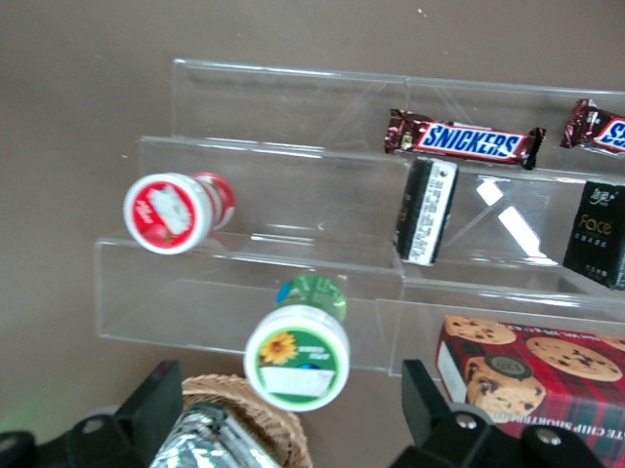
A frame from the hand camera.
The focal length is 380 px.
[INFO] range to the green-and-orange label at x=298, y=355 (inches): 7.7
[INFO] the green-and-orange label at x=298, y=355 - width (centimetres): 4.3
